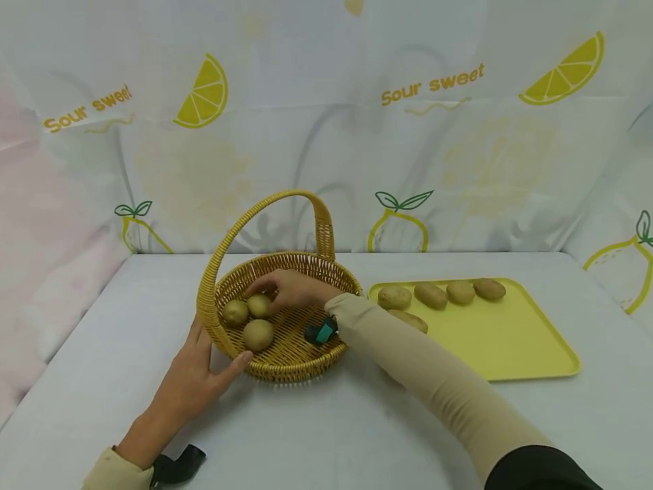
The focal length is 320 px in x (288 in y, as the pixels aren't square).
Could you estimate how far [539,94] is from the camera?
0.52m

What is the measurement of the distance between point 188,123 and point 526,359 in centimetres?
67.0

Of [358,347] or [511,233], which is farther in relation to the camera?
[511,233]

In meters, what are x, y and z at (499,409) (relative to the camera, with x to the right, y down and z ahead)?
(0.160, 0.170, 0.300)

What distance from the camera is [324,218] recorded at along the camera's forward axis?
0.50 metres

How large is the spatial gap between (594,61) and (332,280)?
0.54 metres

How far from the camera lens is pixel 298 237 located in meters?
0.69

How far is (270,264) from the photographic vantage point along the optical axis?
59.0 centimetres

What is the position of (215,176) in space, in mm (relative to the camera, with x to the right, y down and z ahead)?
(-209, -144, 602)

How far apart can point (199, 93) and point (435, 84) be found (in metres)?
0.36

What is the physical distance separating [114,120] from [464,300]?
2.333 ft

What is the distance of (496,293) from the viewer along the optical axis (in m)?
0.58

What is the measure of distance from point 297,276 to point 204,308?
0.17 meters

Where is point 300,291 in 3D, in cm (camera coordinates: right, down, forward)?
(-3.8, 7.5, 46.6)

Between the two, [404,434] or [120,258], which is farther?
[120,258]

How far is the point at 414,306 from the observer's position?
1.951 feet

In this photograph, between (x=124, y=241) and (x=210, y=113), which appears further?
(x=124, y=241)

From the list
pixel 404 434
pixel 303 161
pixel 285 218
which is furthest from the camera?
pixel 285 218

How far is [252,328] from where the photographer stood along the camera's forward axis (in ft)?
1.62

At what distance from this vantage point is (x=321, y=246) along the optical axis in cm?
55.4

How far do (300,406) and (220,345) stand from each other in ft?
0.51

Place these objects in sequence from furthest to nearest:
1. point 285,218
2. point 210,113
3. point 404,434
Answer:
point 285,218
point 210,113
point 404,434

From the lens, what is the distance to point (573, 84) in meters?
0.50
